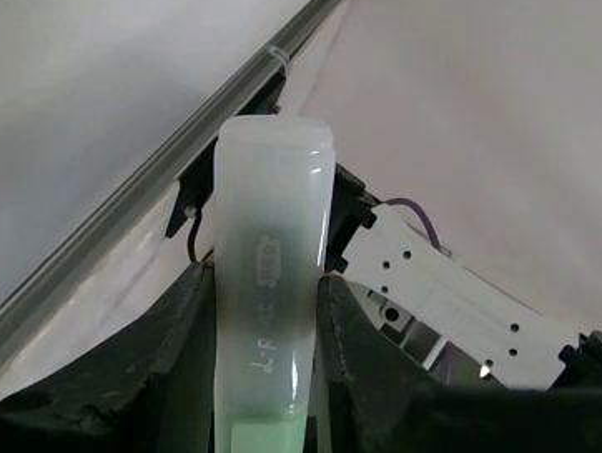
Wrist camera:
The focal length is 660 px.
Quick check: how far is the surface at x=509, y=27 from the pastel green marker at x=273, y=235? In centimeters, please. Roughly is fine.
About 67 centimeters
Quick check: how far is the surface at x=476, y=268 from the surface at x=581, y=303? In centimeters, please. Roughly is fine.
About 15 centimeters
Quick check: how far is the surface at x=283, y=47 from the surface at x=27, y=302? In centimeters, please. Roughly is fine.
About 37 centimeters
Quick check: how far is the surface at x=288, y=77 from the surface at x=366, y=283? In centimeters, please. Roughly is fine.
About 25 centimeters
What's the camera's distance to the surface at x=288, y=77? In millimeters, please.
About 678 millimeters
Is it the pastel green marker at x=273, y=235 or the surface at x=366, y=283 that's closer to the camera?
The pastel green marker at x=273, y=235
